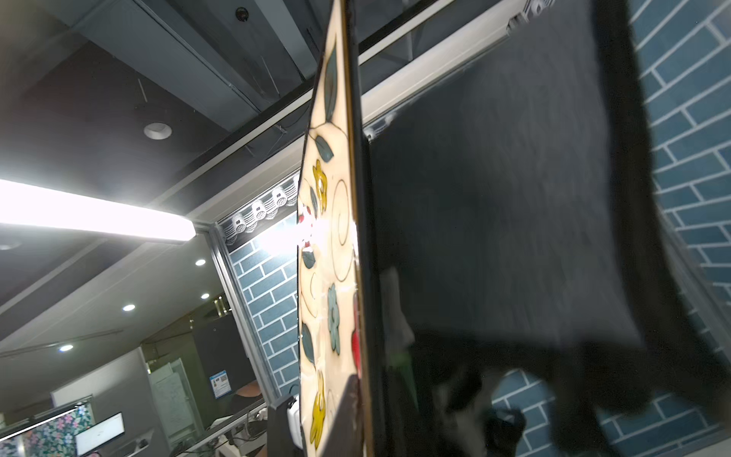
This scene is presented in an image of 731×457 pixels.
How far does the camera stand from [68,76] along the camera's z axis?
1476 mm

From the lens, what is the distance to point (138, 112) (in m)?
1.788

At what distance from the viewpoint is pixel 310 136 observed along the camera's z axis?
5.60 inches

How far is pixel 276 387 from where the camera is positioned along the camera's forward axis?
28.73 inches

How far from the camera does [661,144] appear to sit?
488 millimetres

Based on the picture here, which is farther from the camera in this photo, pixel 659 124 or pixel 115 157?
pixel 115 157

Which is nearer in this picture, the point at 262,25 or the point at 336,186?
the point at 336,186

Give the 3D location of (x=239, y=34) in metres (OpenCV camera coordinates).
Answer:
(-0.889, -1.293, 1.752)

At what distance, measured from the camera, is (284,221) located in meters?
0.747

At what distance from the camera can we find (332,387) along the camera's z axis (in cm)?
12.3

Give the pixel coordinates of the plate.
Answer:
[328, 237]

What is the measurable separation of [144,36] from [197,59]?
0.254 metres

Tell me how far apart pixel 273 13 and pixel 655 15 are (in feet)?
6.107

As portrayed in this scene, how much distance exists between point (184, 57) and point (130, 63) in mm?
275

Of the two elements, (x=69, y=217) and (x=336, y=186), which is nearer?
(x=336, y=186)

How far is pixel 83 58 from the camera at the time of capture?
4.736 feet

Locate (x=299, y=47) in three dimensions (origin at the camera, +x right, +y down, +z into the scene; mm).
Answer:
(-495, -1266, 1831)

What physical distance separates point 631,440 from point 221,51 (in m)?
2.590
